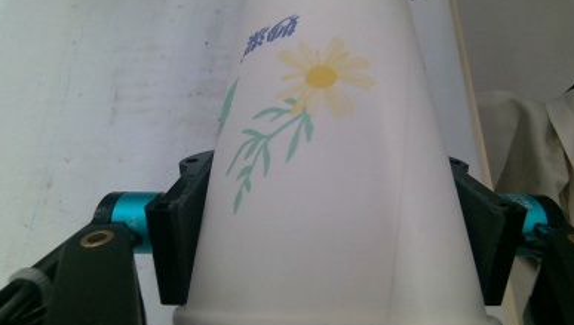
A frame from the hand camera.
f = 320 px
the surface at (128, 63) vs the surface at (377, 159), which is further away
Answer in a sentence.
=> Measured from the camera, the farther of the surface at (128, 63) and the surface at (377, 159) is the surface at (128, 63).
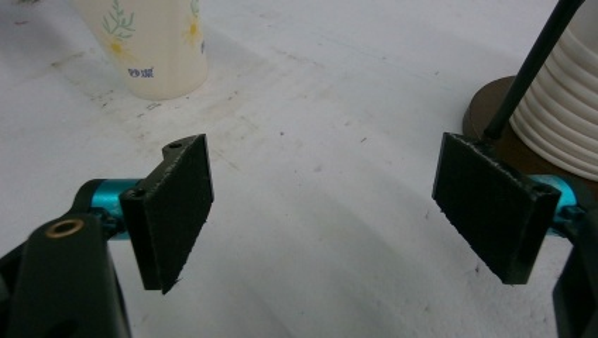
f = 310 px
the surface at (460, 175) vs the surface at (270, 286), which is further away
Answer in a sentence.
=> Measured from the camera, the farther of the surface at (460, 175) and the surface at (270, 286) is the surface at (270, 286).
